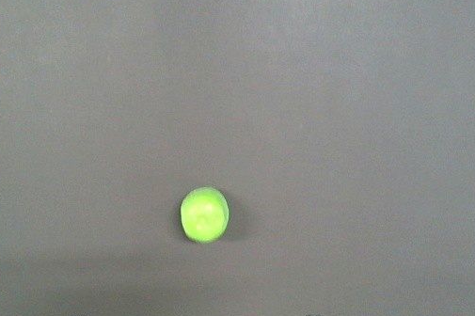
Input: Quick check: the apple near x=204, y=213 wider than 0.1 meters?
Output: no
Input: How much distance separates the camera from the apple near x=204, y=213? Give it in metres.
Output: 0.504 meters
